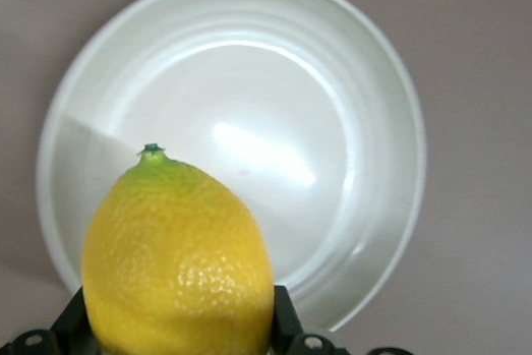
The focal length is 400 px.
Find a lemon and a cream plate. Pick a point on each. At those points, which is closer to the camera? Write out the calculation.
Lemon: at (178, 287), depth ≈ 10.6 cm
Cream plate: at (263, 83), depth ≈ 19.6 cm
Comparison: 10.6 < 19.6
Answer: lemon
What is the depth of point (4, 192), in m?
0.174
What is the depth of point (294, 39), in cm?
19.4
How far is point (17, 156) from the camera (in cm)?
17.4
